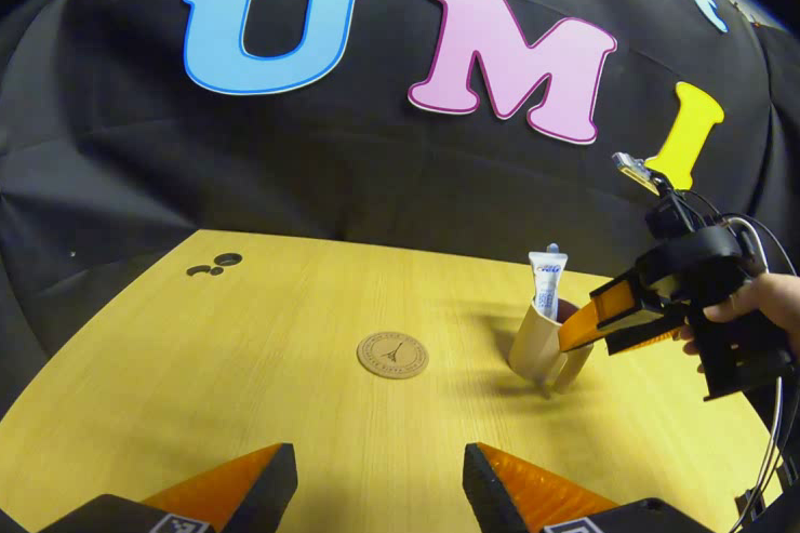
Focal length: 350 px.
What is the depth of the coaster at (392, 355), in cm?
45.0
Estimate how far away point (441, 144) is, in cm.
53.5
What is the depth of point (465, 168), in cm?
56.6
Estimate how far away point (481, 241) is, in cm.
67.3
